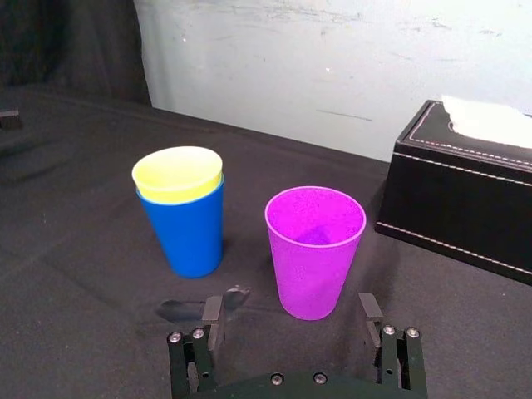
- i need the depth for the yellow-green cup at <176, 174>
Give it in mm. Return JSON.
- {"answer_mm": 259}
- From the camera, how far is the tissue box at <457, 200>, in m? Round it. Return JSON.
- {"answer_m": 0.26}
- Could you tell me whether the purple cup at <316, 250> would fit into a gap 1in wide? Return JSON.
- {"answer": false}
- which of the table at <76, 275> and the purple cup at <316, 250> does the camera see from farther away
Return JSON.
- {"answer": "table"}
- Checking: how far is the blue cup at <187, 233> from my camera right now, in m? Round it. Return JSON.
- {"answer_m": 0.23}
